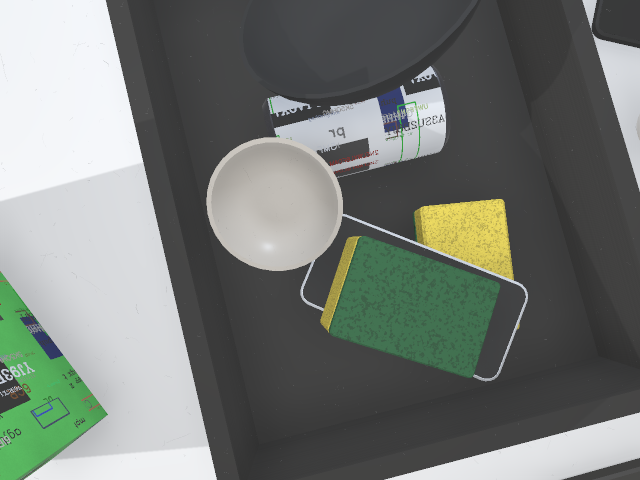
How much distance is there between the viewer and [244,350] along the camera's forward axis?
0.338m

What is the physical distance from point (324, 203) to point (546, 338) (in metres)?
0.209

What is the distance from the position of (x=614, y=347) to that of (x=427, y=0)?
279 mm

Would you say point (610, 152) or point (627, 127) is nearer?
point (610, 152)

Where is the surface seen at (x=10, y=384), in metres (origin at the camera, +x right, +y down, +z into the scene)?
(-0.197, 0.092, 0.275)

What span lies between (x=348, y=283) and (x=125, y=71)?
0.196m

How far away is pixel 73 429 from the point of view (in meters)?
0.295

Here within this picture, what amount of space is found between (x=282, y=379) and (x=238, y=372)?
0.035 meters

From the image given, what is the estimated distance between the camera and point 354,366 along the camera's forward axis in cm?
33.7

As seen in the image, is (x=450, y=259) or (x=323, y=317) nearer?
(x=323, y=317)

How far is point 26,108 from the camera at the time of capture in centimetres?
35.2

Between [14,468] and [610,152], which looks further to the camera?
[610,152]

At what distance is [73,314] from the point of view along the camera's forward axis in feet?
1.123

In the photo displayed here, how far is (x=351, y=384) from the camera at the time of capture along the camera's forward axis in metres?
0.336

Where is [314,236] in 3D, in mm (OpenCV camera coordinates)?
(-4, -2, 290)

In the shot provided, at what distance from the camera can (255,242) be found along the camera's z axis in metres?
0.294

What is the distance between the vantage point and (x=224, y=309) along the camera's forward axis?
1.088 feet
